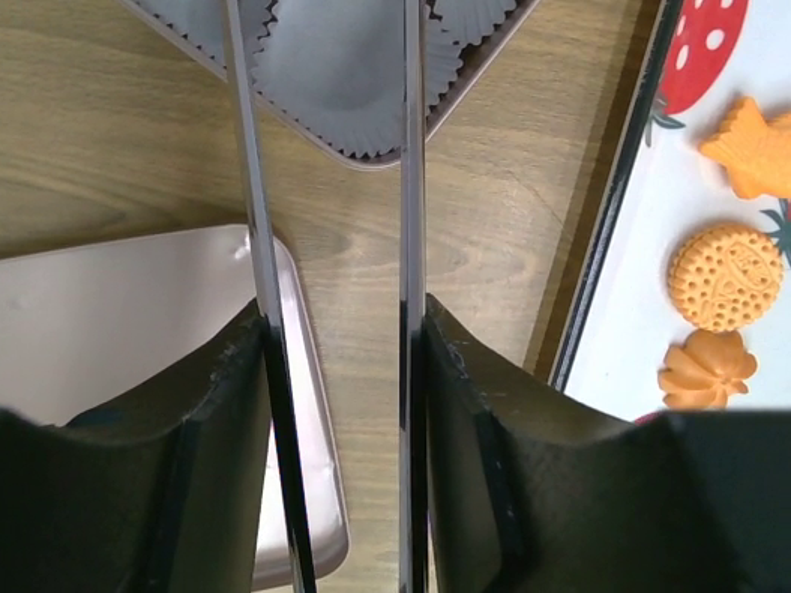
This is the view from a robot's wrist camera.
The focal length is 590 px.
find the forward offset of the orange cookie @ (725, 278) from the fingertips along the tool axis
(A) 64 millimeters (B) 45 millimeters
(A) 64 millimeters
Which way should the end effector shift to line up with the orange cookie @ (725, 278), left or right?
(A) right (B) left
(A) right
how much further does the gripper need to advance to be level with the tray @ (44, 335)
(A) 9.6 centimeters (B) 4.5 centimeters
(B) 4.5 centimeters
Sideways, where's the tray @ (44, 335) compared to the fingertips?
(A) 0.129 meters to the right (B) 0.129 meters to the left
(B) 0.129 meters to the left
